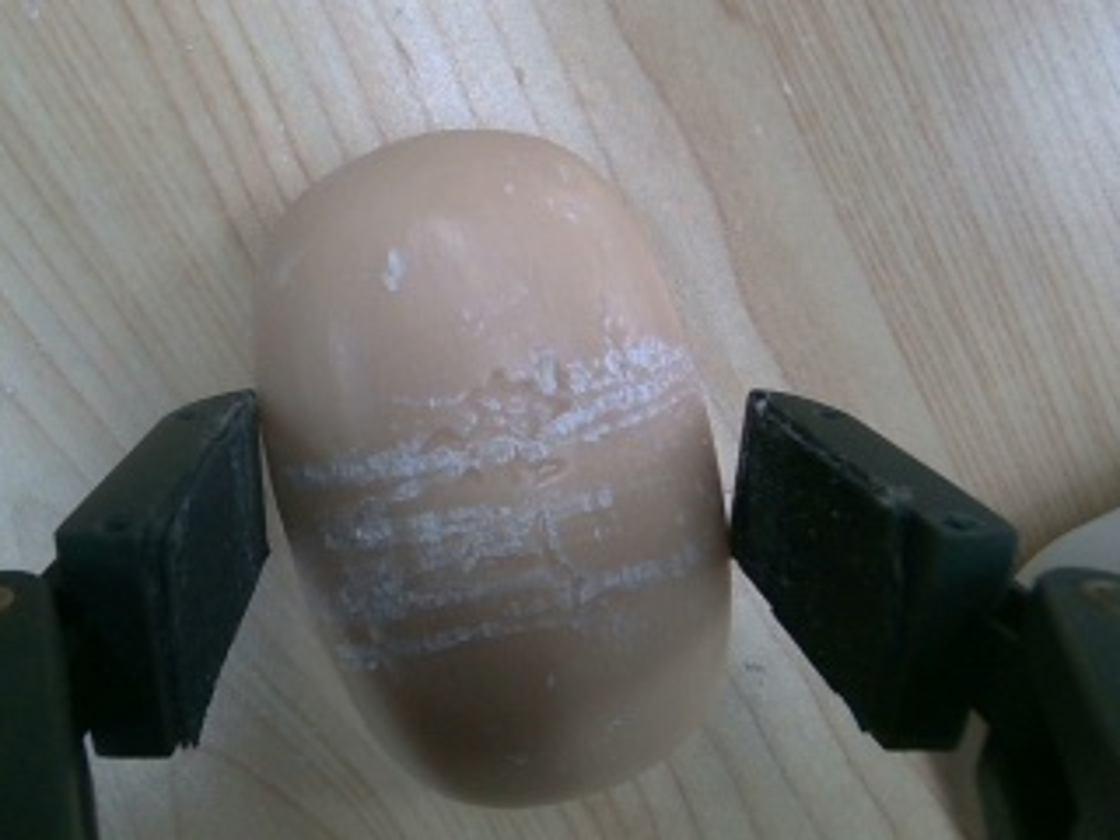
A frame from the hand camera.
1. Does the width of the soap exceed 8 cm?
no
